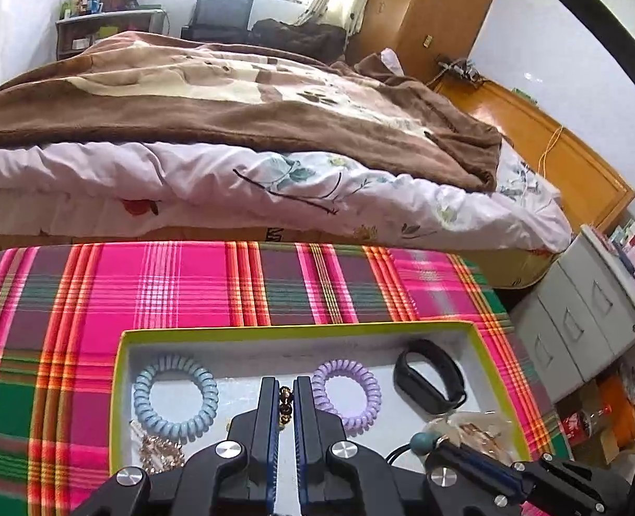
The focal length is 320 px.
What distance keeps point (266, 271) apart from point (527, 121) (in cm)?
172.1

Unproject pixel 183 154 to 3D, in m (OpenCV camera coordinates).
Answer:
(-0.213, -0.175, 0.475)

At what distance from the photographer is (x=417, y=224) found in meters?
0.64

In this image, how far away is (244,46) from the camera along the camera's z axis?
142.4cm

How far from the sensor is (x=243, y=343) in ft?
0.63

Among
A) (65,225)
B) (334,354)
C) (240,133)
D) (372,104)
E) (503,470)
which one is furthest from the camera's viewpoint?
(372,104)

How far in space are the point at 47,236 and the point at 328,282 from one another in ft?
1.68

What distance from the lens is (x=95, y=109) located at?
19.47 inches

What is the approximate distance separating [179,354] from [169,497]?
0.14 m

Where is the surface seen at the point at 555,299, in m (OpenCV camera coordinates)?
(0.800, 0.104, 0.852)

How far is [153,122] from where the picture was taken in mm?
507

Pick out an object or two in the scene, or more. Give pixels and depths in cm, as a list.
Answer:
- bed (214, 109): 64.0 cm
- shallow white tray (292, 330): 20.2 cm

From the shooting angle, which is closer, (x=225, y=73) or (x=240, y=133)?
(x=240, y=133)

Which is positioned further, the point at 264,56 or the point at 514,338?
the point at 264,56

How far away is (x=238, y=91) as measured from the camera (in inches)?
30.92

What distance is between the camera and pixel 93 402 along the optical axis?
147mm

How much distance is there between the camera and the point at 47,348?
156 millimetres

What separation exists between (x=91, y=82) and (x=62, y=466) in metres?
0.78
